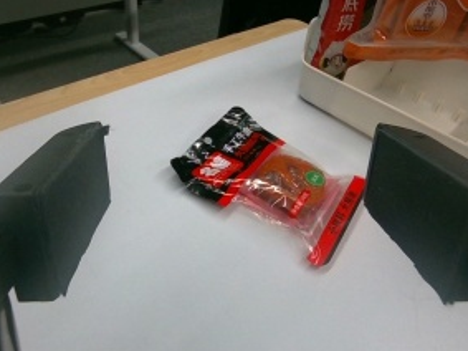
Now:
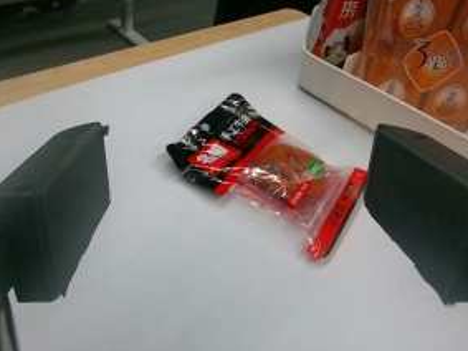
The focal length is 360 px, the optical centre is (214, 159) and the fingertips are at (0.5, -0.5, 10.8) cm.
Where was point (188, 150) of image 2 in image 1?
[191, 163]
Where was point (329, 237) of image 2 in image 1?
[329, 245]
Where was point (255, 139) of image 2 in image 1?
[256, 151]
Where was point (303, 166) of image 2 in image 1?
[303, 176]
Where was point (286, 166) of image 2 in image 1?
[287, 176]
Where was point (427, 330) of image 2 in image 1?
[426, 334]
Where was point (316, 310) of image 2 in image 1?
[317, 316]
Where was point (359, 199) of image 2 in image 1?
[359, 206]
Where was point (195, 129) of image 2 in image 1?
[199, 143]
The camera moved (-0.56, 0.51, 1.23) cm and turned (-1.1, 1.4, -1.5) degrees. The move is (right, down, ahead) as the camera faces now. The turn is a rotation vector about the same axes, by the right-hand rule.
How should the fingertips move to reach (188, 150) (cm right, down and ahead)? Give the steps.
Match in image 1: (191, 163)
Lens distortion: small
Corrected for the turn = (191, 163) rotated by (1.1, -1.4, 1.5) degrees = (182, 155)
Disparity in x = 182 - 188 = -6 px, too small to triangulate
Estimated depth ~ 31.6 cm
Right of the camera = (x - centre x) * depth / focal length = (188 - 214) * 31.6 / 360 = -2.3 cm
Down from the camera = (y - centre y) * depth / focal length = (150 - 159) * 31.6 / 360 = -0.8 cm
Offset = (right, down, depth) - fingertips = (-2.3, -0.8, 31.6) - (0.5, -0.5, 10.8) = (-2.8, -0.3, 20.8) cm
Between the fingers? no
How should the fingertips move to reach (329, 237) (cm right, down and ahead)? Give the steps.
Match in image 1: (329, 245)
Lens distortion: small
Corrected for the turn = (329, 245) rotated by (1.1, -1.4, 1.5) degrees = (317, 240)
Disparity in x = 317 - 329 = -12 px
Pixels from centre = 317 - 214 = 103 px
Depth = (focal length * move right - pixels from centre * move ahead) / disparity = (360 * (-0.56) - 103 * 1.23) / (-12) = (-201.6 - 126.69) / (-12) = -328.29 / (-12) = 27.4 cm
Right of the camera = (x - centre x) * depth / focal length = (329 - 214) * 27.4 / 360 = 8.8 cm
Down from the camera = (y - centre y) * depth / focal length = (237 - 159) * 27.4 / 360 = 5.9 cm
Offset = (right, down, depth) - fingertips = (8.8, 5.9, 27.4) - (0.5, -0.5, 10.8) = (8.3, 6.4, 16.6) cm
Between the fingers? no
